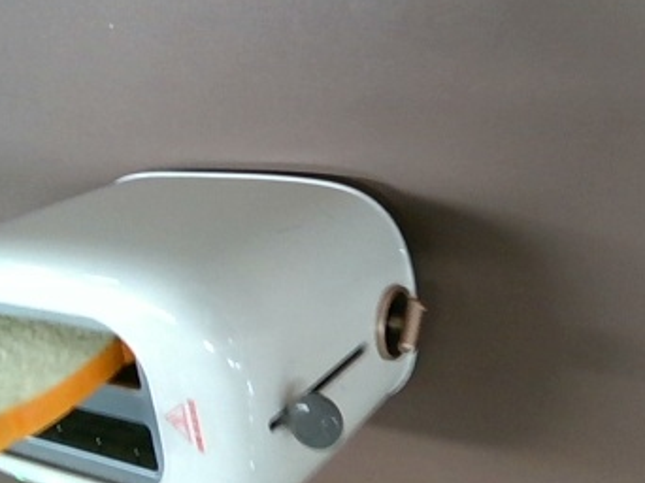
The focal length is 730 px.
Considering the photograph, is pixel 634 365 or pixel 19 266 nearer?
pixel 19 266

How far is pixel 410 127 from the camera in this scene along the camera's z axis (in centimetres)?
38.4

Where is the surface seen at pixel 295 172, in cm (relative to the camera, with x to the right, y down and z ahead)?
(-1.5, -4.0, 43.2)

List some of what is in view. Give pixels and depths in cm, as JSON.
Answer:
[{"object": "grey button", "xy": [315, 417], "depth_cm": 28.9}, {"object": "toaster", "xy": [246, 306], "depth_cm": 29.7}]

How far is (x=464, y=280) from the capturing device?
396 millimetres

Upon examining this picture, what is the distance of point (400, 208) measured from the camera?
40.3cm

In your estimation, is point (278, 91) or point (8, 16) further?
point (8, 16)

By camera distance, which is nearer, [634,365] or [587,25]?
[587,25]

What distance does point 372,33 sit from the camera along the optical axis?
14.91 inches

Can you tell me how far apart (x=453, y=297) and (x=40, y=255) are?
21.1 cm

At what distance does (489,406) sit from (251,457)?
171mm

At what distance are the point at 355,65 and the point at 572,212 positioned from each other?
0.452 feet

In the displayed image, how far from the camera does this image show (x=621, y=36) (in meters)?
0.316

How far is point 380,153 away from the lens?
39.9 cm

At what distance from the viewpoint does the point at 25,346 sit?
34.2 centimetres

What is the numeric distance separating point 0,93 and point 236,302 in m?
0.346

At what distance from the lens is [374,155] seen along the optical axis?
0.400 metres

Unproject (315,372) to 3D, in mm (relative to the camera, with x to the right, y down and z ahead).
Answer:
(-2, 57, 317)
